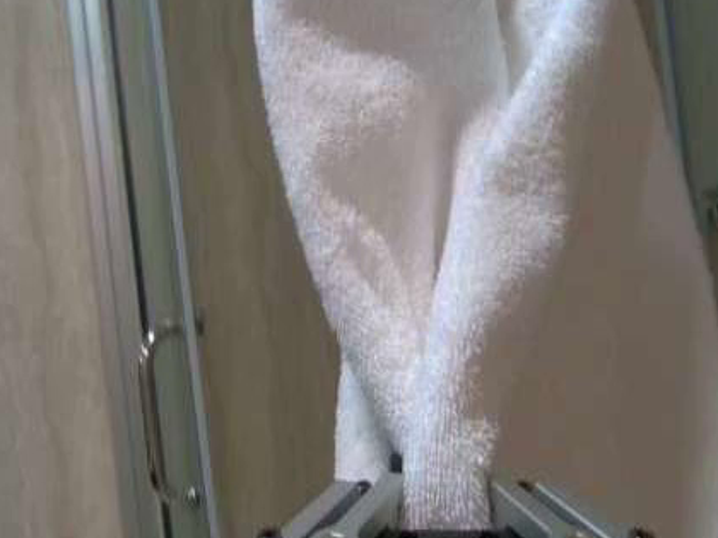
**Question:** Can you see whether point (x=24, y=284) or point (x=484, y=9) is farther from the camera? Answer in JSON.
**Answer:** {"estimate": "point (x=24, y=284)"}

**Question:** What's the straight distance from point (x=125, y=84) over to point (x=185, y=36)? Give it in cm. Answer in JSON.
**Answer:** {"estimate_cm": 47.3}

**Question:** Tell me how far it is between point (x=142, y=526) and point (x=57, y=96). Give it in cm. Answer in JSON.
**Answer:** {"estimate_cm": 57.6}

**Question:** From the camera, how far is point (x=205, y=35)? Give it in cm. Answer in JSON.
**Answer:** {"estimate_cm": 114.9}

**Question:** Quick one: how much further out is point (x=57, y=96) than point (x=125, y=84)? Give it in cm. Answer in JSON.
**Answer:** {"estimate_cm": 33.8}

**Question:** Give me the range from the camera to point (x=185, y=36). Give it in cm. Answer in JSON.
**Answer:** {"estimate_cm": 112.6}

